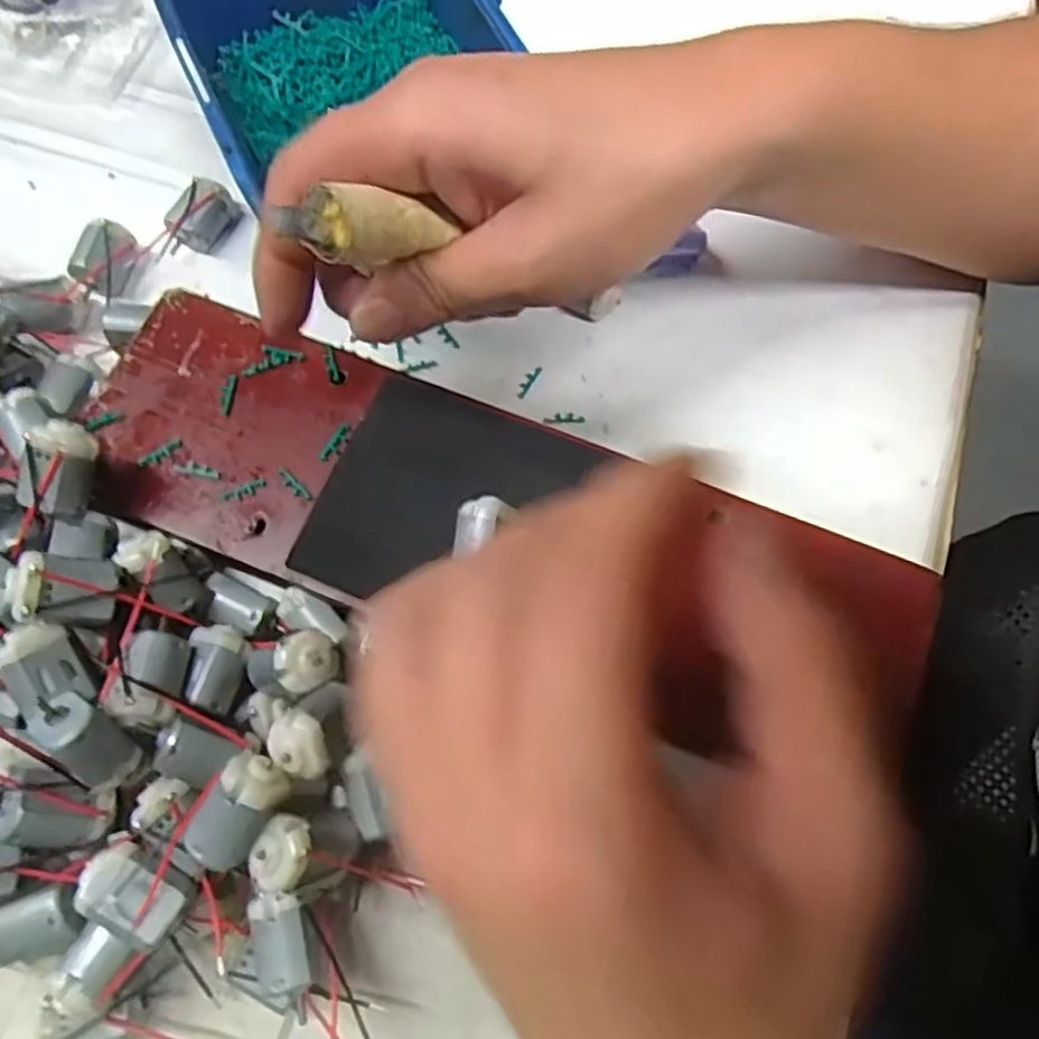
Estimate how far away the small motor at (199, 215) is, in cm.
30.8
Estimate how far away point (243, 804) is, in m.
0.193
